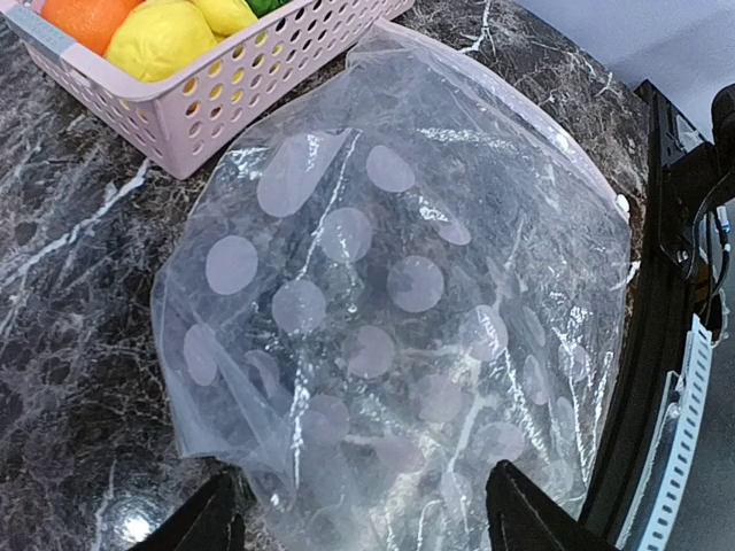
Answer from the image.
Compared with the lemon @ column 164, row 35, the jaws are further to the right in the image.
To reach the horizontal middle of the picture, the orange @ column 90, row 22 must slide right.
